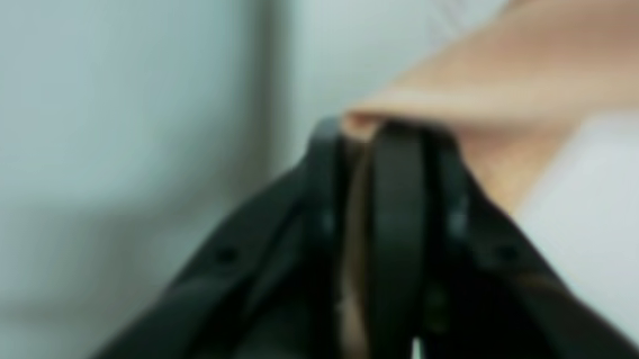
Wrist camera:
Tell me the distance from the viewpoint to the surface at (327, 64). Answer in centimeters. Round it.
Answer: 45
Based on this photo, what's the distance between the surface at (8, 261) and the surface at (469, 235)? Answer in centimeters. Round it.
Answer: 41
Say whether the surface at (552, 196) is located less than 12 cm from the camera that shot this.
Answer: no
